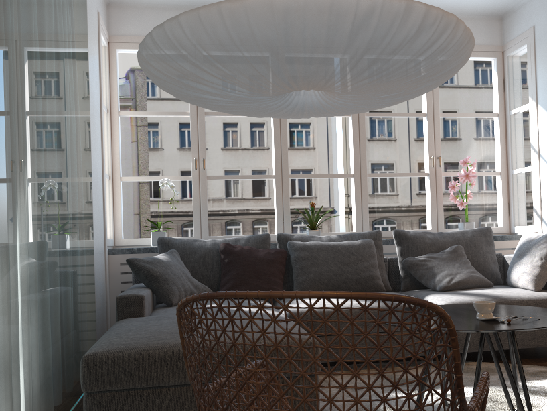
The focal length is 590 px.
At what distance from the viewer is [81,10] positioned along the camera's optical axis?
12.3 ft

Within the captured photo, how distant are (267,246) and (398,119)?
52151 mm

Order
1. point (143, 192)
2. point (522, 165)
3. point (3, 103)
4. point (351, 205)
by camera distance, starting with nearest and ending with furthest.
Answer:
1. point (3, 103)
2. point (522, 165)
3. point (351, 205)
4. point (143, 192)

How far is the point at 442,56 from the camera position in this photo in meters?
2.34

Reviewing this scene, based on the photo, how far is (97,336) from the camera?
3.87 metres

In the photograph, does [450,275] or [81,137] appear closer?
[81,137]

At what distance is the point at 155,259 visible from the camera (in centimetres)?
389

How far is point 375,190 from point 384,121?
6440 millimetres

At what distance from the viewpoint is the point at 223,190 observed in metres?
60.8

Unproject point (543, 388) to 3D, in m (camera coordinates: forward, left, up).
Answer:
(2.98, -1.40, -0.95)

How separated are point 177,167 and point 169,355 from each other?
198 feet

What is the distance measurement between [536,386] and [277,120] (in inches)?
116

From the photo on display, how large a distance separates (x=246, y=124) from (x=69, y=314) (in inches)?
2292

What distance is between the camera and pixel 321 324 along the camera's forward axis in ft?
3.94

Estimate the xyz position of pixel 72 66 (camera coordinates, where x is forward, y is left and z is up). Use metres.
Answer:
(3.40, 1.12, 0.77)

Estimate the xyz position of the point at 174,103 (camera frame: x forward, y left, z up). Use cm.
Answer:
(6185, 1014, 1041)

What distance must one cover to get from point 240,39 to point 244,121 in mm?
59140

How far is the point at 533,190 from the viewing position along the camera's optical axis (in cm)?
490

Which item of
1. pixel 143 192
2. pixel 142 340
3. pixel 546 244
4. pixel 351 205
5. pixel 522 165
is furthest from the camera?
pixel 143 192

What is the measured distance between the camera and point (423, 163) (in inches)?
2109

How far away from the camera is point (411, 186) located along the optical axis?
176 ft

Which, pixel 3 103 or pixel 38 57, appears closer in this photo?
pixel 3 103

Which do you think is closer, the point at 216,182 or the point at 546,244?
the point at 546,244
